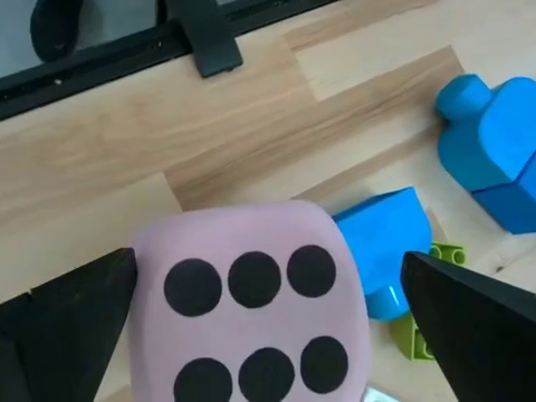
Query: If you pan a magnifier downward starting at the photo's top edge, which of the pink die at pixel <250, 322> or the small blue block at pixel <500, 118> does it pass over first?
A: the pink die B: the small blue block
Result: B
Query: To set a cup at the far left of the pair in the image, next to which object should it go, the small blue block at pixel <500, 118> or the pink die at pixel <250, 322>?
A: the pink die B: the small blue block
Result: A
Query: If columns are counted from the image's left edge, is the small blue block at pixel <500, 118>'s column number minus the pink die at pixel <250, 322>'s positive or negative?
A: negative B: positive
Result: B
Query: With one ping from a sonar on the camera, would it pick up the echo off the pink die at pixel <250, 322> before the one off the small blue block at pixel <500, 118>?
A: yes B: no
Result: A
